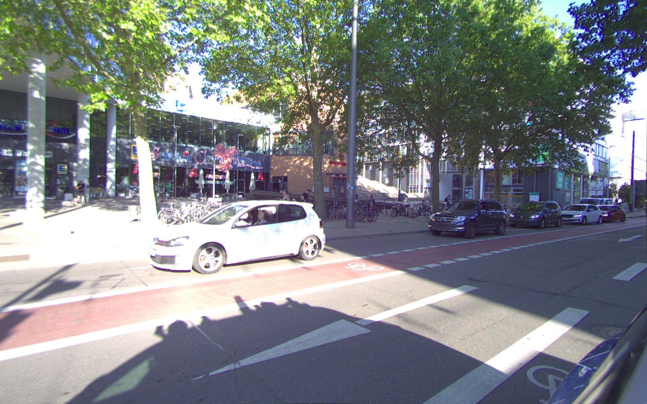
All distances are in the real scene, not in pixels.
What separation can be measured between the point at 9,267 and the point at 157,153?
3381cm

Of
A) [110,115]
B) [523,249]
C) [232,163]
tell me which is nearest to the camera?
[523,249]

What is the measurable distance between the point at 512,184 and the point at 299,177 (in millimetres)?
37079

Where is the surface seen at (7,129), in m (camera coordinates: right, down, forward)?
(-26.15, -5.57, 28.09)

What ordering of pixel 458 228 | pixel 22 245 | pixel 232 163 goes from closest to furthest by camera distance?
1. pixel 22 245
2. pixel 458 228
3. pixel 232 163

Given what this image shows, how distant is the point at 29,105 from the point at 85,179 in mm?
8513

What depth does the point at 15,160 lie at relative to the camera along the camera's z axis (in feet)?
90.6

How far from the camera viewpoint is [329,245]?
1071 cm

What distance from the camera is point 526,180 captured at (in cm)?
5452

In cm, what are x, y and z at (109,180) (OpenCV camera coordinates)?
(-2135, -167, 3406)

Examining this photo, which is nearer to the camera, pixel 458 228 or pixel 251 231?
pixel 251 231

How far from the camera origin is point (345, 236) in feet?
42.0

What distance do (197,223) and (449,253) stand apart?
264 inches

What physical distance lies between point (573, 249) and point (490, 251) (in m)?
2.92

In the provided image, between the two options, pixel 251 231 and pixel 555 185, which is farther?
pixel 555 185

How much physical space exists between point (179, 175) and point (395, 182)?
5070cm

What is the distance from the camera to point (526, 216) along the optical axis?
65.5 feet

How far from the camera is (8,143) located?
27.4 m

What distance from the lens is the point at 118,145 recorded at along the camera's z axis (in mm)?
35370

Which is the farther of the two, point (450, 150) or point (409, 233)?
point (450, 150)

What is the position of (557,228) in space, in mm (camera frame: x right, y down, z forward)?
(13446, 1638, 18912)

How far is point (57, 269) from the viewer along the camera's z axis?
674cm

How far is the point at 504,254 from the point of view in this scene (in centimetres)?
939
